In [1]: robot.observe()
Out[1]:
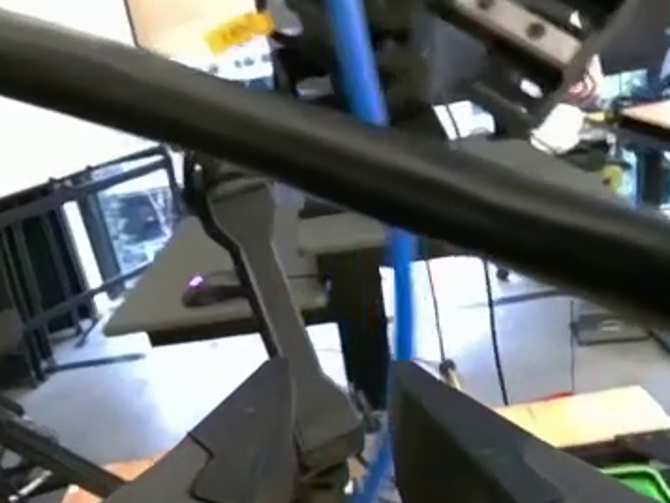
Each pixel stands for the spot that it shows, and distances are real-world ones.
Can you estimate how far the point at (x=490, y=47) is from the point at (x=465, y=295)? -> approx. 2782mm
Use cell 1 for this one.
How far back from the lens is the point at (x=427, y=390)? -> approx. 91mm
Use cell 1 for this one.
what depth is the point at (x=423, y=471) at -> approx. 85mm
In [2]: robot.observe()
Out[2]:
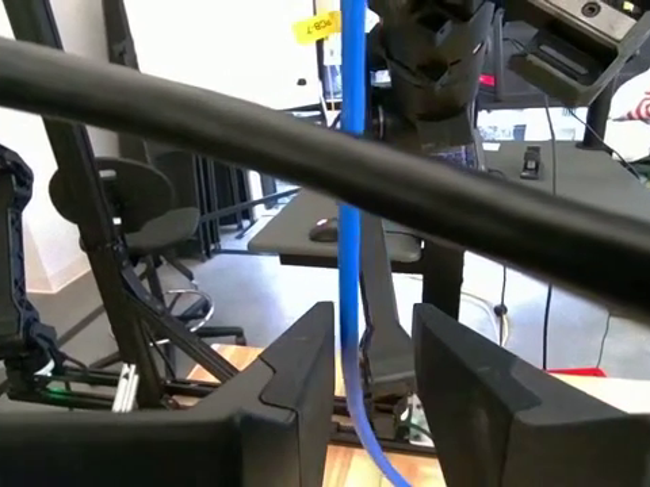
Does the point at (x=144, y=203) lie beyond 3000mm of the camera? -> no
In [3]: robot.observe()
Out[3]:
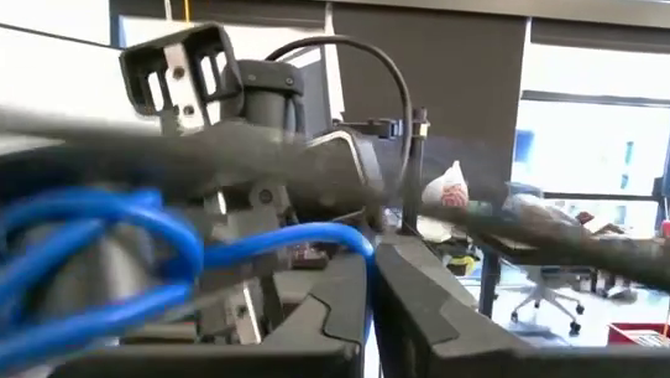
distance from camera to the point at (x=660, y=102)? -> approx. 3441mm
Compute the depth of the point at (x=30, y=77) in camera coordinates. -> approx. 2129mm
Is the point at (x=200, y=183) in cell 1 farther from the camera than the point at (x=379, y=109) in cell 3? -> no
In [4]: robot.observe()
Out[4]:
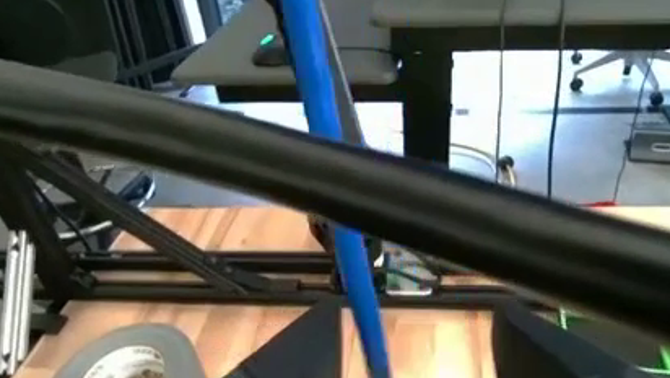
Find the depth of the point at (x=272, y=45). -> approx. 827mm
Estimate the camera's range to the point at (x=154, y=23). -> approx. 2764mm
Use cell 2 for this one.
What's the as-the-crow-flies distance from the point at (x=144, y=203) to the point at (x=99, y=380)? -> approx. 978mm
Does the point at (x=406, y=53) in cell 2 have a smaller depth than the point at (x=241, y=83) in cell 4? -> yes
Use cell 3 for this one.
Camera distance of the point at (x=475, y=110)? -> approx. 3239mm
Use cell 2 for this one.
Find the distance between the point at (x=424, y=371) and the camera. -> approx. 92mm
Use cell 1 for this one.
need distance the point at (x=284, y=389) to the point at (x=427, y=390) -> approx. 21mm
